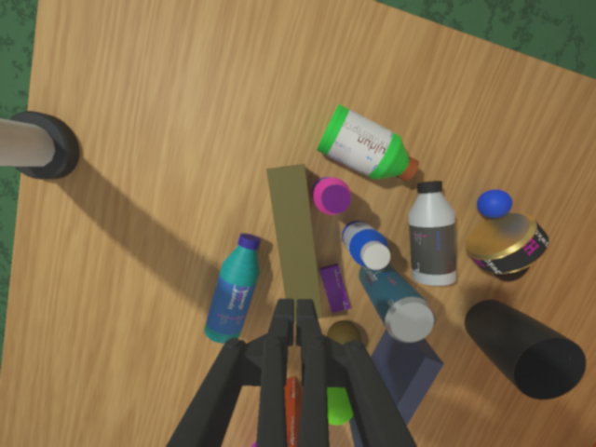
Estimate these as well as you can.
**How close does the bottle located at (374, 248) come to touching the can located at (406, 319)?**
~18 mm

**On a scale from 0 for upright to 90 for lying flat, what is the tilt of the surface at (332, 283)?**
~90°

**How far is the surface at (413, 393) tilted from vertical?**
~90°

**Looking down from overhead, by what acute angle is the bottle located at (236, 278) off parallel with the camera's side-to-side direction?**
~72°

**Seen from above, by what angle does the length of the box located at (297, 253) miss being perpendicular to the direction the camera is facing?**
~83°

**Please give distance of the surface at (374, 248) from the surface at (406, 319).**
~80 mm

